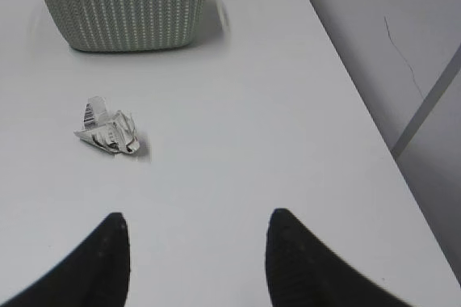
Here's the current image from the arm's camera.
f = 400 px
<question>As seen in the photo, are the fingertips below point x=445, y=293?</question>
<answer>No.</answer>
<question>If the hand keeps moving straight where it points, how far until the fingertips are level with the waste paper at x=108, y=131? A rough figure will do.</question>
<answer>About 30 cm.</answer>
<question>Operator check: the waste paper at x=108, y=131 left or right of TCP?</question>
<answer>Left for the waste paper at x=108, y=131.</answer>
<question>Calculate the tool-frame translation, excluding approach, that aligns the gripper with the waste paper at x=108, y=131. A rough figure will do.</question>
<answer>It's 9 cm left and 7 cm down in the gripper's frame.</answer>
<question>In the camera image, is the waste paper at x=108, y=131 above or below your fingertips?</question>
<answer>The waste paper at x=108, y=131 appears above the fingertips in the camera image.</answer>
